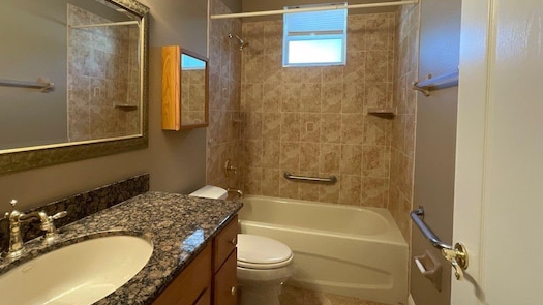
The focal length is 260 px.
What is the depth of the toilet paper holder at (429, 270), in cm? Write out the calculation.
Opposite edges: (413, 257), (441, 289)
Physical size: about 21.9 cm
Size in pixels = sqrt((441 - 413)^2 + (289 - 257)^2) = 43 px
Depth = focal length * physical size / size in pixels = 260 * 21.9 / 43 = 132.4 cm
